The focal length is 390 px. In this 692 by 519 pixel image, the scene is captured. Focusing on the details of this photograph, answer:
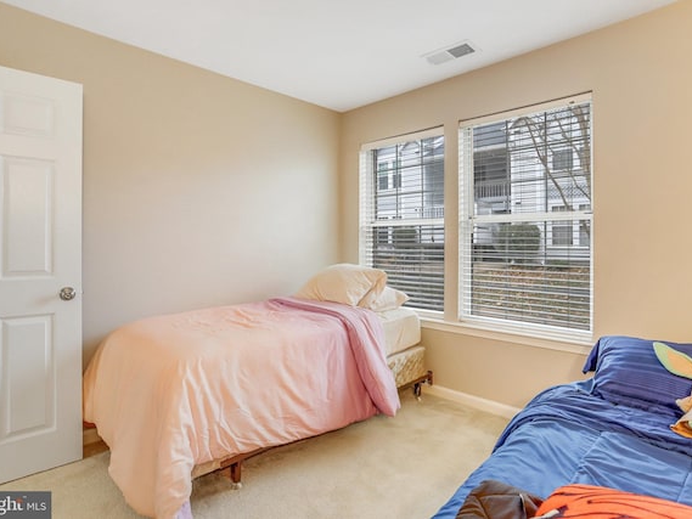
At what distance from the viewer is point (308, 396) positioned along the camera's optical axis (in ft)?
7.41

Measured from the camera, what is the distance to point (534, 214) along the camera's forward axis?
280 cm

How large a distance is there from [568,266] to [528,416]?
1.49 m

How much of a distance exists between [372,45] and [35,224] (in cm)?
233

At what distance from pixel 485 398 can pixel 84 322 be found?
2.83 metres

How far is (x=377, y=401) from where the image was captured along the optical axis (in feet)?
8.22

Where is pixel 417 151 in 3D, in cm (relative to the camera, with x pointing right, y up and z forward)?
(65, 98, 356)

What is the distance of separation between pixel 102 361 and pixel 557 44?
3.53 meters

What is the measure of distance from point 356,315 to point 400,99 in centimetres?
206

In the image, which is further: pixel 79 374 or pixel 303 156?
pixel 303 156

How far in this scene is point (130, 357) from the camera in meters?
2.14

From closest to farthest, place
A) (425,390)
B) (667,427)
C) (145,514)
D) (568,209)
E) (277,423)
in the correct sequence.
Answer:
1. (667,427)
2. (145,514)
3. (277,423)
4. (568,209)
5. (425,390)

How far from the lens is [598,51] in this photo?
95.7 inches

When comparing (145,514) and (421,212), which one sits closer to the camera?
(145,514)

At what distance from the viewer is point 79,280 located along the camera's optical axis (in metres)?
2.40

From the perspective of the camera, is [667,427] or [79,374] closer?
[667,427]

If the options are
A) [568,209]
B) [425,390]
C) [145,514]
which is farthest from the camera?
[425,390]

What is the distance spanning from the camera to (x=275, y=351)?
218 centimetres

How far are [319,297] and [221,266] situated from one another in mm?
826

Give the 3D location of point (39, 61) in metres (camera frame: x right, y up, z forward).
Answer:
(-1.82, 1.18, 2.39)

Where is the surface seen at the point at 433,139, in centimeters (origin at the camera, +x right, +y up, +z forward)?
(77, 105, 342)

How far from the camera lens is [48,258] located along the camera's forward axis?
7.51 ft

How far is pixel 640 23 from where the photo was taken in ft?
7.46
